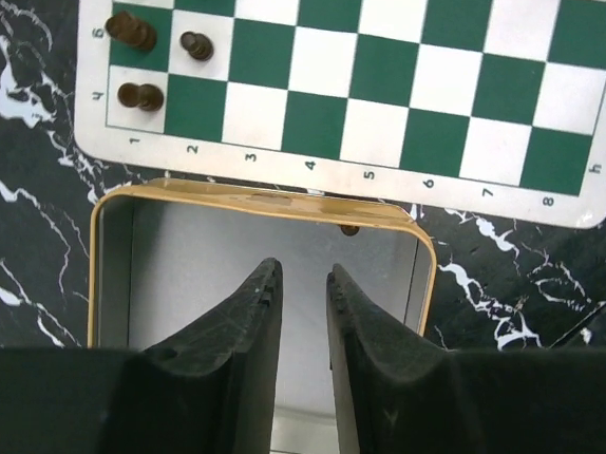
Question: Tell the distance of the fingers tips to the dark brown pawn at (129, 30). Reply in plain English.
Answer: Distance is 17.8 cm.

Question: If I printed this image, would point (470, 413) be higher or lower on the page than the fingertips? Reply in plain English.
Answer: Point (470, 413) is lower in the image.

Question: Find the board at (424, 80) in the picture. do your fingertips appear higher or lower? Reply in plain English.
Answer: The fingertips are lower in the picture.

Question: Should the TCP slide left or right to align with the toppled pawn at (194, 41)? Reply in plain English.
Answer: Pretty sure it's left.

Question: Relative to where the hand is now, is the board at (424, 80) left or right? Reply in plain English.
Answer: Right, I think.

